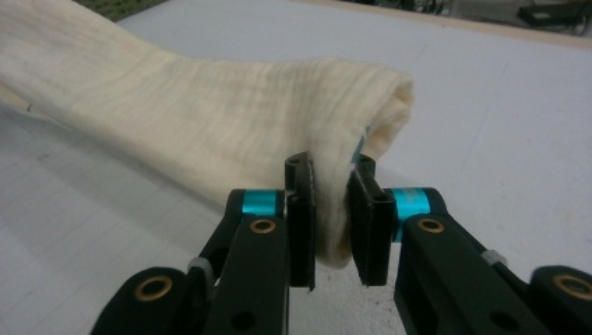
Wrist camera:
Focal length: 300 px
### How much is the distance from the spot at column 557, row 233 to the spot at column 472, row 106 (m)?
~0.108 meters

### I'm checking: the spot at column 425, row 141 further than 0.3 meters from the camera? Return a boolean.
false

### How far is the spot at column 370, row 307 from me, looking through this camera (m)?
~0.135 meters

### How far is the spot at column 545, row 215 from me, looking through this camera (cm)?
~15.9 centimeters

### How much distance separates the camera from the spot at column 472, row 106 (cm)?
~22.6 centimeters

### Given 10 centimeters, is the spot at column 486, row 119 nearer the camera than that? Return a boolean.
false

